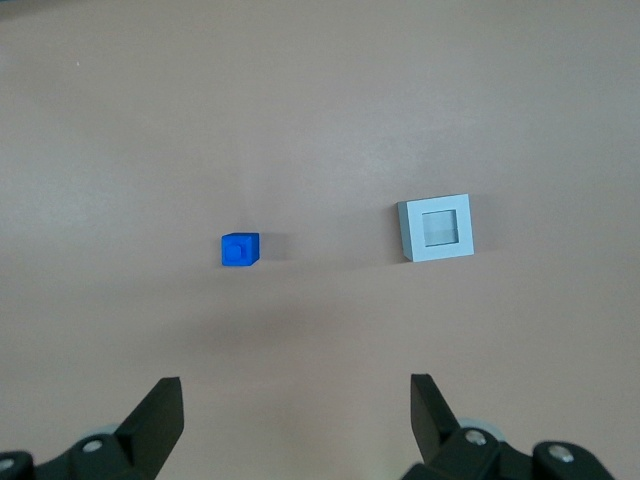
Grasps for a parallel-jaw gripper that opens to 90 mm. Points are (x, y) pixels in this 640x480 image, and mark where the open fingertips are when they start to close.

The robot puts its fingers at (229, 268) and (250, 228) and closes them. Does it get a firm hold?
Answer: Yes

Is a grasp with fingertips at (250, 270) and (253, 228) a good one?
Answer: Yes

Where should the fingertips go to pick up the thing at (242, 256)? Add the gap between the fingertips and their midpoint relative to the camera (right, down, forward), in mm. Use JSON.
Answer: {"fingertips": [[235, 230], [245, 267]], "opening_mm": 62, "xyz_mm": [-131, 13, 605]}

